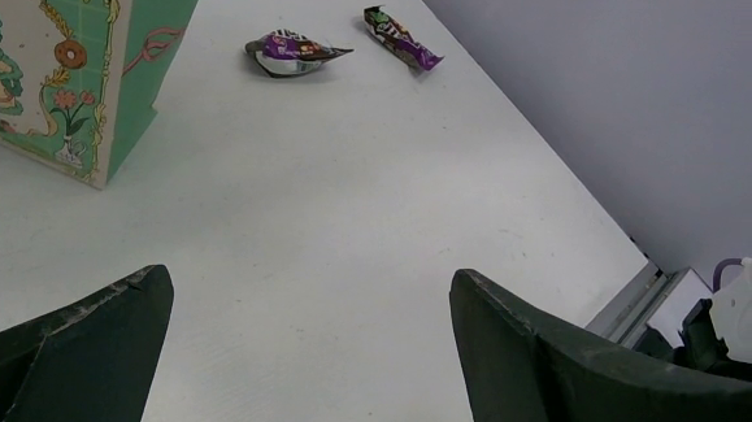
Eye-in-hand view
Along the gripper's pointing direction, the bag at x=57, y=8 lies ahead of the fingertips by 8.0 in.
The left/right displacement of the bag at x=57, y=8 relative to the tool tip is 6.1 in left.
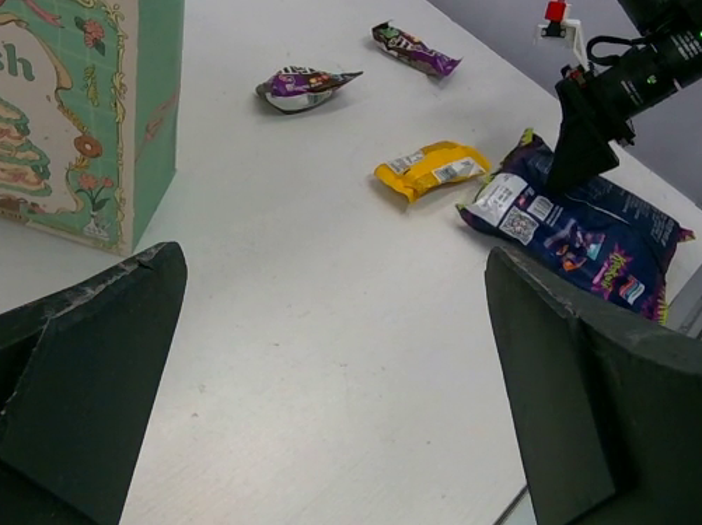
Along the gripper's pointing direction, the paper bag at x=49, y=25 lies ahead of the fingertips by 7.5 in.
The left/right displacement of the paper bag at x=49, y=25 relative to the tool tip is 6.7 in left.
